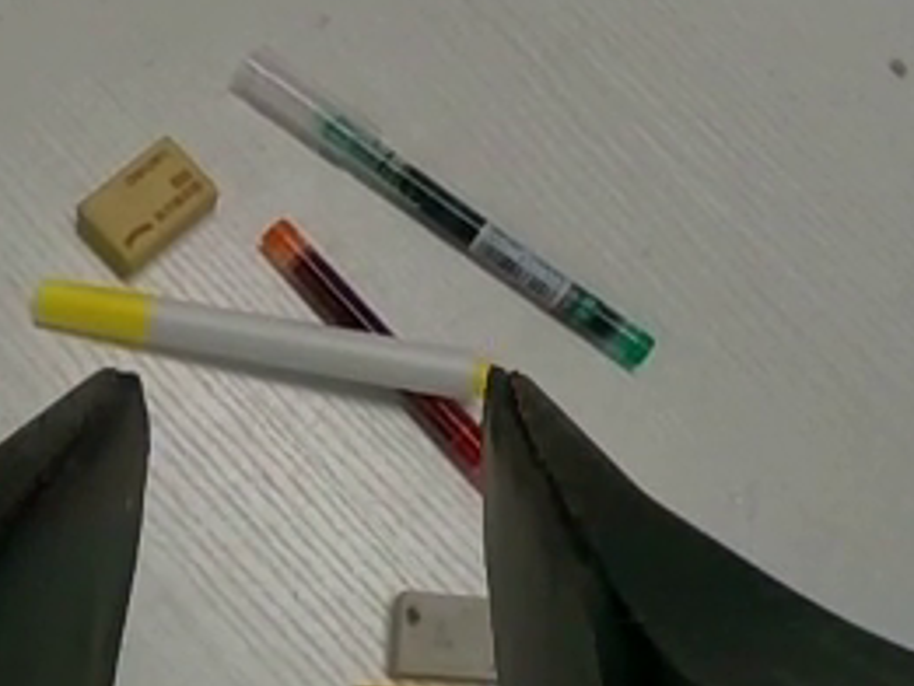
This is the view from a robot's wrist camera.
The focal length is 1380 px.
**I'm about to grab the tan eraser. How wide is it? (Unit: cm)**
2.5

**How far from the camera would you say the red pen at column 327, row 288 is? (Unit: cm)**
37.8

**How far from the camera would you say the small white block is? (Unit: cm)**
34.8

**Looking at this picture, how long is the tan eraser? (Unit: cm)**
3.7

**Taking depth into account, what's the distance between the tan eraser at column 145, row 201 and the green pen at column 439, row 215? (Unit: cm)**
8.3

